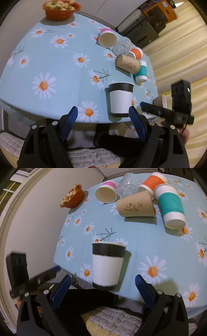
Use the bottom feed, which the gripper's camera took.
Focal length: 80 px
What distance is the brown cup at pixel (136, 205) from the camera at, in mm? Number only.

137

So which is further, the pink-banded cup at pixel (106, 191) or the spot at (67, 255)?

spot at (67, 255)

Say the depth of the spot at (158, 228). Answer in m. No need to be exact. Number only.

0.15

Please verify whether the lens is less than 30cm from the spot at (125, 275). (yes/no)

yes

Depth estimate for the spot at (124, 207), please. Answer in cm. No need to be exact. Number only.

16

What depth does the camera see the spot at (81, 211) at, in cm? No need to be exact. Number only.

34

